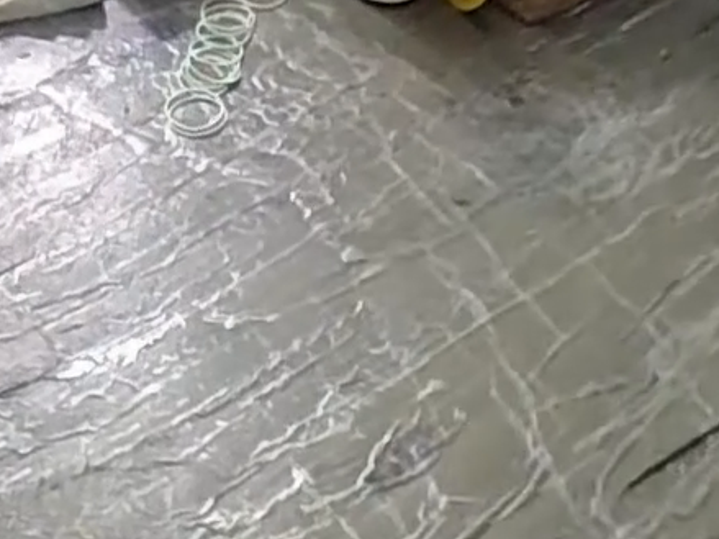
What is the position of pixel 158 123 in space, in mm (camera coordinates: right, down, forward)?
(-142, -102, 655)

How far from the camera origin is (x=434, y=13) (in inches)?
29.89

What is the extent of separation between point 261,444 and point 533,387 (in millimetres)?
160

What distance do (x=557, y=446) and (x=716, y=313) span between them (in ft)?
0.469

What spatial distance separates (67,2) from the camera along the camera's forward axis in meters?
0.695

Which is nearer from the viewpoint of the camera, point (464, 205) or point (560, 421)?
point (560, 421)

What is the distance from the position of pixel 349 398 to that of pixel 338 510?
0.065 metres

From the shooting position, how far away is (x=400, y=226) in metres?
0.625

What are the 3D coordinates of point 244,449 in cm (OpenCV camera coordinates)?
(-6.3, 9.6, 52.2)

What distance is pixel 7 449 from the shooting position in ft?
1.642

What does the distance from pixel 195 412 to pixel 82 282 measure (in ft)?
0.359

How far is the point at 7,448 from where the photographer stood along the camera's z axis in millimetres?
501

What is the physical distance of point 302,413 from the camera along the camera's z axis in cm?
54.0

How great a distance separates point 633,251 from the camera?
631 millimetres

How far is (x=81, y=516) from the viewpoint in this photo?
48.6 cm

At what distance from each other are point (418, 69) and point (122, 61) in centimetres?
22.3

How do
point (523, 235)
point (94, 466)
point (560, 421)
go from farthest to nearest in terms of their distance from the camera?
point (523, 235) > point (560, 421) > point (94, 466)

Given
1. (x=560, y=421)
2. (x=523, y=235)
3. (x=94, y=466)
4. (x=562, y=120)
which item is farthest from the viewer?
(x=562, y=120)

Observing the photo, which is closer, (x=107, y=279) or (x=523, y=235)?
(x=107, y=279)

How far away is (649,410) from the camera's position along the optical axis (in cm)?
56.4

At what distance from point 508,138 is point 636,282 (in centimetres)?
13.8

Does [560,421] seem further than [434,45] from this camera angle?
No

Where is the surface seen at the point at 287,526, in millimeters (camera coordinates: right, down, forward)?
(-38, 130, 500)
